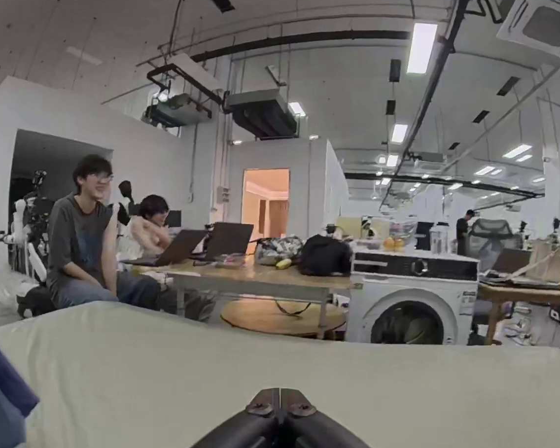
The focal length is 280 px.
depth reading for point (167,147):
5.8 m
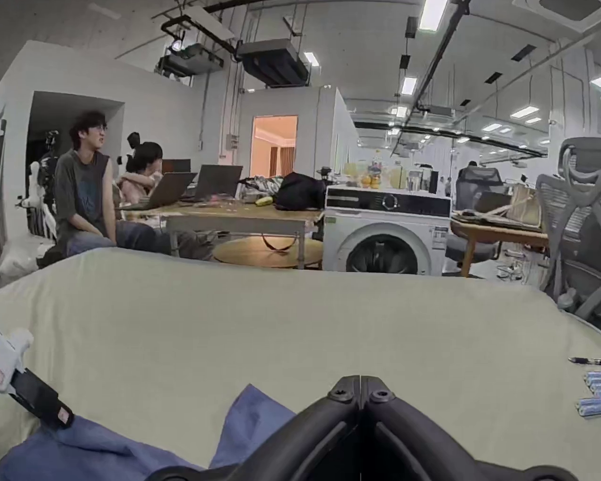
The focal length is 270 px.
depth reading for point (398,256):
1.2 m
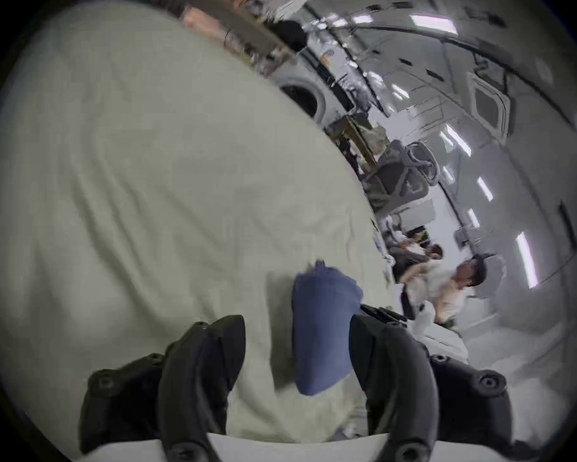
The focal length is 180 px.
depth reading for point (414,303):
1.1 m
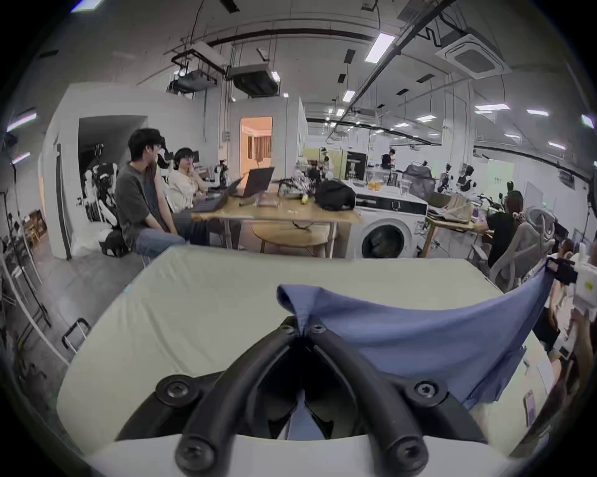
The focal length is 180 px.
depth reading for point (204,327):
0.5 m
